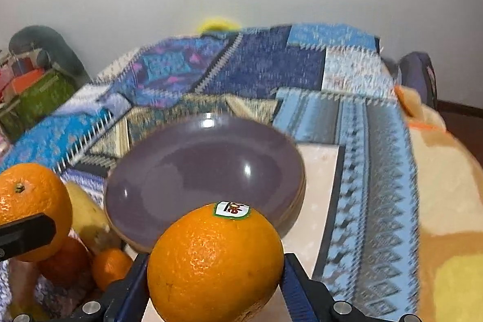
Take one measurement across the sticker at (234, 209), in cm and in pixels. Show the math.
Actual span: about 1.3 cm
Edges: (213, 207), (249, 212)
Span in pixels = sqrt((249 - 213)^2 + (212 - 207)^2) = 36 px
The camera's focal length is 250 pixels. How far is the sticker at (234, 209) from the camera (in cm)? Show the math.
Distance from the camera = focal length * actual span / span in pixels = 250 * 1.3 / 36 = 9.0 cm
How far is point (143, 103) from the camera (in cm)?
40.6
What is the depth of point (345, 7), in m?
0.850
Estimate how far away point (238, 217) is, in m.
0.088
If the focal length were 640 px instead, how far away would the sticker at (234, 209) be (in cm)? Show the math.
Distance from the camera = focal length * actual span / span in pixels = 640 * 1.3 / 36 = 23.1 cm
